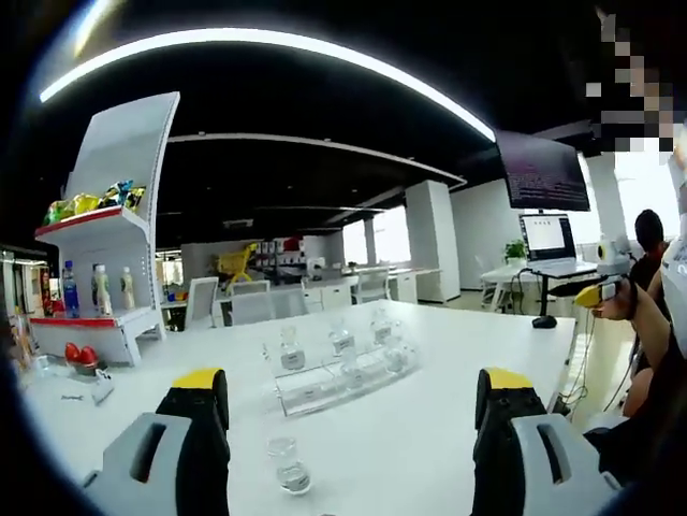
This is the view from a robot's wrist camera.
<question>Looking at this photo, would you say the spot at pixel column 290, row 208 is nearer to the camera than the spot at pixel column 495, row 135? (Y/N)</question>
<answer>N</answer>
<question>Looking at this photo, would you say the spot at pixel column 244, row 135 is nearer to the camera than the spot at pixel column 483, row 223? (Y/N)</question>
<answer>Y</answer>
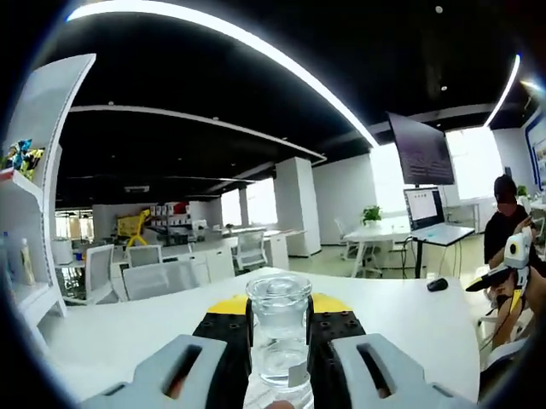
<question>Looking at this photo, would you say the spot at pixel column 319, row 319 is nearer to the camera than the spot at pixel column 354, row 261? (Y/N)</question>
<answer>Y</answer>
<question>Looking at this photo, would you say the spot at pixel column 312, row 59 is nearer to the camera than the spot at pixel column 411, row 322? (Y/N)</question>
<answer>N</answer>
